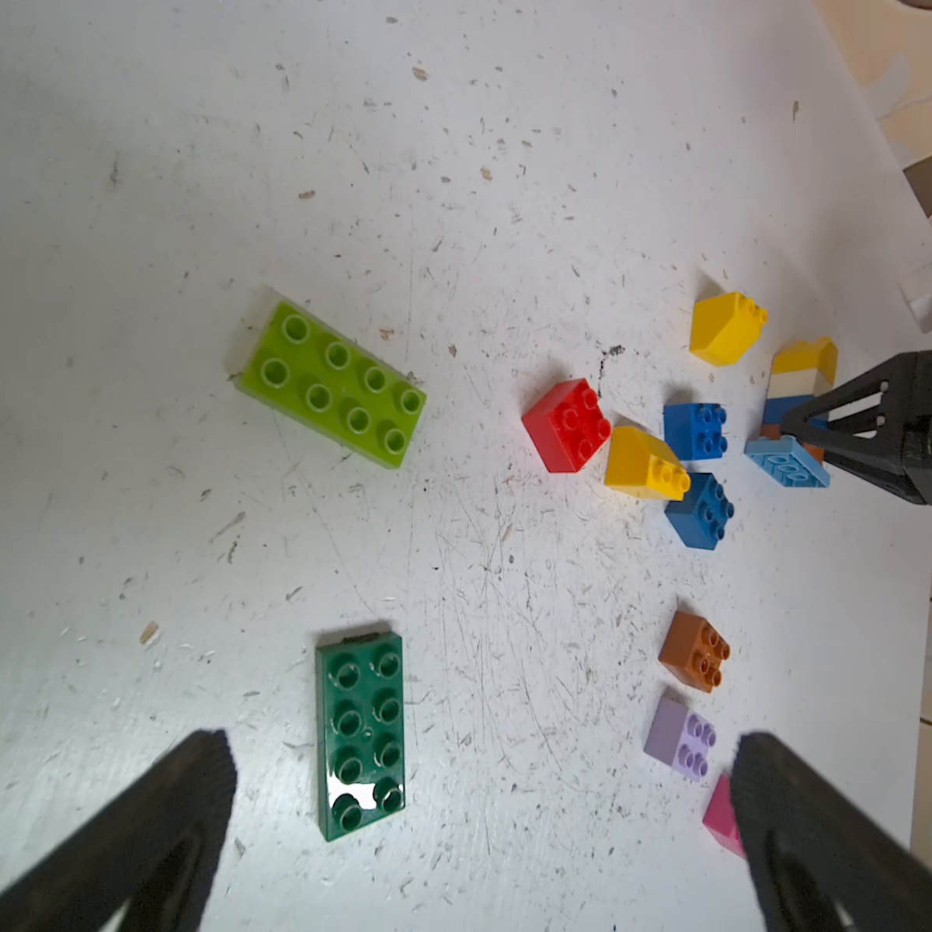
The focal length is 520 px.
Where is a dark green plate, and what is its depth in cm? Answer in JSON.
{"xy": [362, 735], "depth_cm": 19.2}
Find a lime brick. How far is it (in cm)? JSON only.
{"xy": [332, 383], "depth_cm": 18.6}
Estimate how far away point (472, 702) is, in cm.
23.3
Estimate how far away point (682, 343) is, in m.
0.327
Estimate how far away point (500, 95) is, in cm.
24.6
